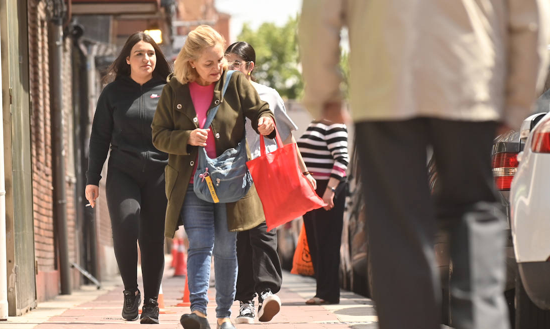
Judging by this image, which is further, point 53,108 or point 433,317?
point 53,108

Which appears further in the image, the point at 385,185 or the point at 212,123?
the point at 212,123

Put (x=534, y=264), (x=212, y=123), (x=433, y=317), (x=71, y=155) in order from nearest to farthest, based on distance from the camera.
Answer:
1. (x=433, y=317)
2. (x=534, y=264)
3. (x=212, y=123)
4. (x=71, y=155)

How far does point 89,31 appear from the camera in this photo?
34.8m

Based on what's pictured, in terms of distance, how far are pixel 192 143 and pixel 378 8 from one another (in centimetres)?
597

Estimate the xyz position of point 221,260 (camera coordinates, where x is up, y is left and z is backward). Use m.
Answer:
(-0.56, 0.31, -13.60)

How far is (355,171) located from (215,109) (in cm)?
1090

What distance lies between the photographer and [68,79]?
34.6 m

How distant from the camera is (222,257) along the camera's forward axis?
44.6 feet

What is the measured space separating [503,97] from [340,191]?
1459 centimetres

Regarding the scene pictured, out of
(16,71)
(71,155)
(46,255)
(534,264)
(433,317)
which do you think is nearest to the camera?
(433,317)

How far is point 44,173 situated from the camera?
1101 inches

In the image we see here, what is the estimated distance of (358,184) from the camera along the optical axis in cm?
2427

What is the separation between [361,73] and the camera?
24.1 feet

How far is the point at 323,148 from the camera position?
21523 mm

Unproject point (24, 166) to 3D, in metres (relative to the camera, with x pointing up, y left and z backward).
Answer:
(-0.02, 2.20, -20.41)

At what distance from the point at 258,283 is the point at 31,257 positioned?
17.2ft

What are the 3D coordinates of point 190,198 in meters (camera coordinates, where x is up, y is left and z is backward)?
(-0.20, 0.49, -13.44)

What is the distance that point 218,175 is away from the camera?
43.5 feet

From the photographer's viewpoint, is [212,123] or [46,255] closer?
[212,123]

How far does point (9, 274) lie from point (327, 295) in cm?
340

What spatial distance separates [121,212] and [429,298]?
9.20 m

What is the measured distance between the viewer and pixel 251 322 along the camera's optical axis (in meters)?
15.9
